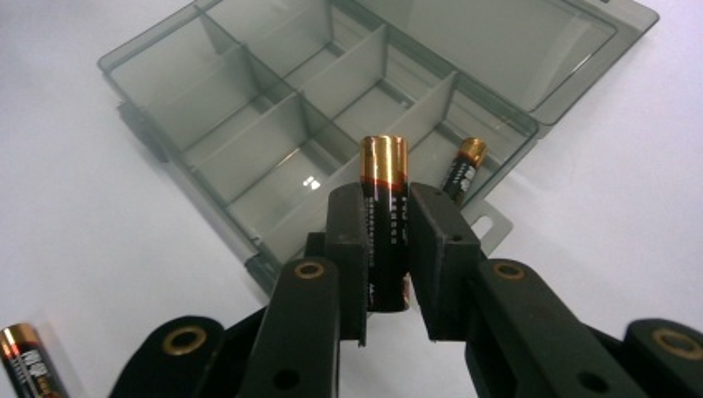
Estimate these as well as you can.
Camera-to-divider seen at 418,113 range, in m? Round it. About 0.18 m.
Is it the point at 375,368 or the point at 466,269 that's closer to the camera? The point at 466,269.
How far into the scene is the open organiser box seen at 249,106, counting from the camera, in m? Round it. About 0.23 m.
I want to know how far the battery seen at 383,218 is from the camera. Give it in m. Round it. About 0.09 m.
Next, the distance between the open organiser box seen at 249,106 and the divider seen at 418,113. Give it in m. Round it. About 0.11 m.
closest to cam between the point at 264,120 and the point at 639,97? The point at 264,120.
Give me the depth of the point at 347,121. Give it in m. Round it. About 0.22 m.
How far is the point at 130,327 from where the picture was taken, in m? Round it. About 0.18 m.
